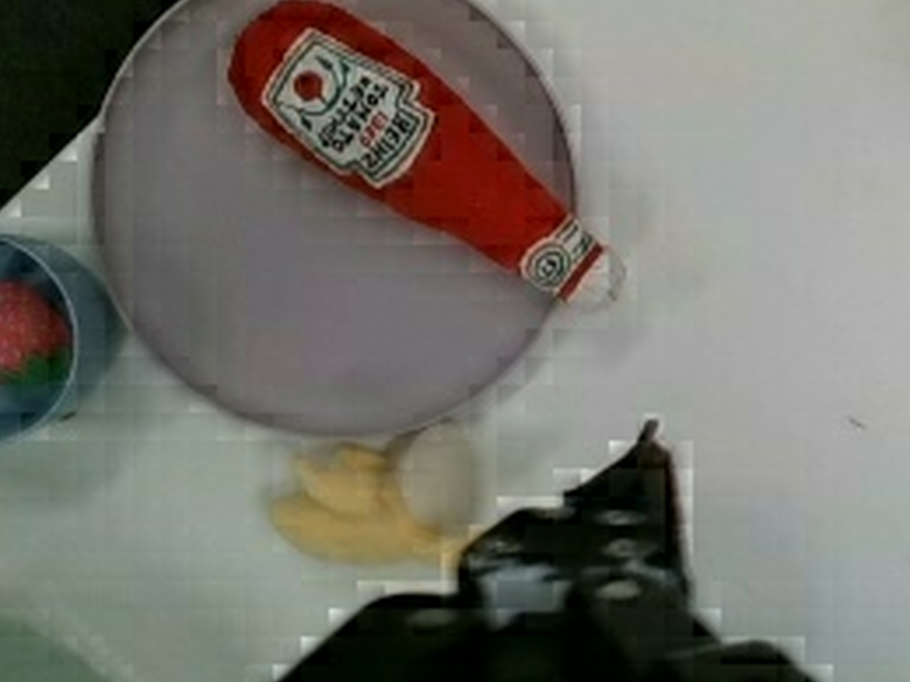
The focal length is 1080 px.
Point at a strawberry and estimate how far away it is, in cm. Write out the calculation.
Location: (15, 334)
Endpoints: (21, 285), (21, 382)
Size in pixels = 382 - 285 = 97 px
True size ≈ 5.1 cm
Distance from the camera = focal length * true size / size in pixels = 1080 * 5.1 / 97 = 56.8 cm
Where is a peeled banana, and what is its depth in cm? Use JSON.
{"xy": [369, 498], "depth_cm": 57.4}
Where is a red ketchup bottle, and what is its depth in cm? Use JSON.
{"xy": [411, 145], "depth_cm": 54.7}
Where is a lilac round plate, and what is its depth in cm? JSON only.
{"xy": [257, 316], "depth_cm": 58.3}
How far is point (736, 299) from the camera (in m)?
0.591
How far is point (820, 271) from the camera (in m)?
0.592
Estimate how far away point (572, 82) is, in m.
0.589
